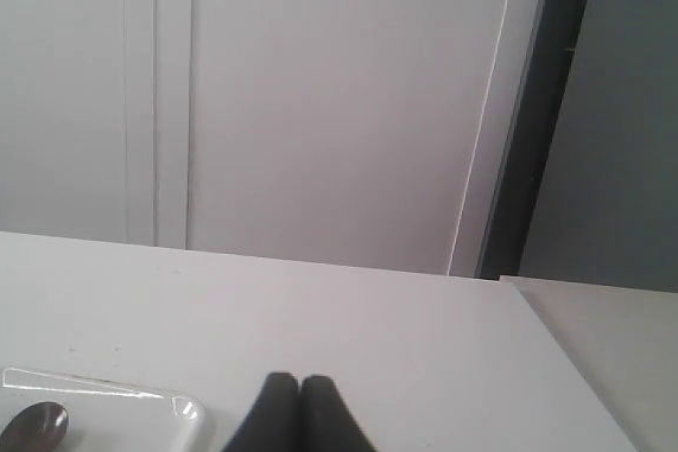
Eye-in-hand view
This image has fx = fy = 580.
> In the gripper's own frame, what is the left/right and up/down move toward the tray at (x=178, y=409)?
left by 3.6 inches, down by 7.8 inches
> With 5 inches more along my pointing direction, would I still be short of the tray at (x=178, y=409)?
yes
